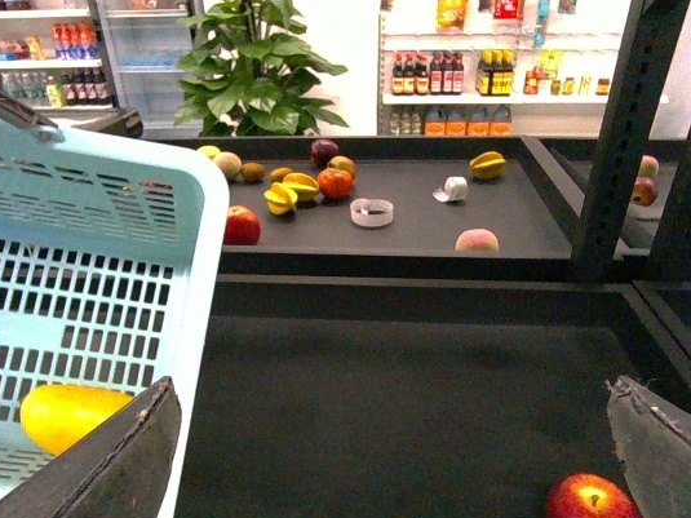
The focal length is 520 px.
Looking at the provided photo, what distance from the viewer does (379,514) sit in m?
0.543

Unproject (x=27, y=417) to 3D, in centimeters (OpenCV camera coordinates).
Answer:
(-27.4, 13.7, 43.3)

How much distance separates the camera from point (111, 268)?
534mm

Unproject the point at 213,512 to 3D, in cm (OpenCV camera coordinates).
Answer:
(-14.3, 27.5, 54.5)

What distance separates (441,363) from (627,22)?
518 mm

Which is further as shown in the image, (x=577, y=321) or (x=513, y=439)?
(x=577, y=321)

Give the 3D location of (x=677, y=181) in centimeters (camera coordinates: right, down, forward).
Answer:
(50.6, -11.8, 78.6)

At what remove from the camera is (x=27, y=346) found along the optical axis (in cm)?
49.7

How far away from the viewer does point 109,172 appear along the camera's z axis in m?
0.382

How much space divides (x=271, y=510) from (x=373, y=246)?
0.611 meters

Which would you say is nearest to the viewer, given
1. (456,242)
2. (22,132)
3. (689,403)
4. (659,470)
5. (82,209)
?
(659,470)

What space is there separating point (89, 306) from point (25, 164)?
7.37 inches

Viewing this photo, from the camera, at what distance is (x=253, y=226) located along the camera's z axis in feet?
3.483

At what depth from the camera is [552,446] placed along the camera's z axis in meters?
0.614

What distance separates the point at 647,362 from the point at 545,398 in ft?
0.515

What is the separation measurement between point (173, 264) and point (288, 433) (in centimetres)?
26.2

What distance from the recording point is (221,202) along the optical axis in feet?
1.198

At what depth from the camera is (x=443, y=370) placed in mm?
736

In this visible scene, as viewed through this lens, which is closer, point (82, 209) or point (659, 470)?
point (659, 470)

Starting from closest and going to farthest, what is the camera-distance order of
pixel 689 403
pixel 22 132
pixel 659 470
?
1. pixel 659 470
2. pixel 22 132
3. pixel 689 403

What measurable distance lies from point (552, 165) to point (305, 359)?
0.850 meters

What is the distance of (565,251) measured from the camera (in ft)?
3.346
